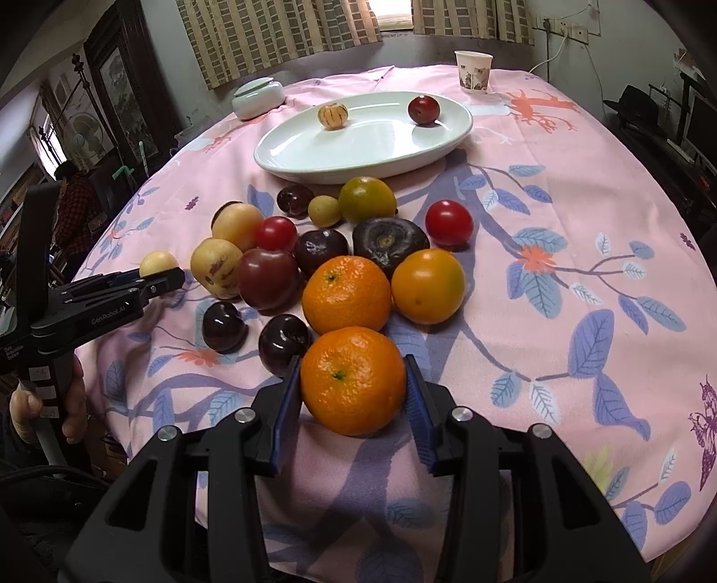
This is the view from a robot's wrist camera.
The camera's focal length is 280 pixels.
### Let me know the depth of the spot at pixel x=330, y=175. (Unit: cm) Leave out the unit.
21

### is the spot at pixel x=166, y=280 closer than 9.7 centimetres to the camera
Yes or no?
No.

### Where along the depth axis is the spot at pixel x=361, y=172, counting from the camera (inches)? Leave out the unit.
8

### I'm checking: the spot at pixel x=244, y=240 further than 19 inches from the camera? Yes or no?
No.

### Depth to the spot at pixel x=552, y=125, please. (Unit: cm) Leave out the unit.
25

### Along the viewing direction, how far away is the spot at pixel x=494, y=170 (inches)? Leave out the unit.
8

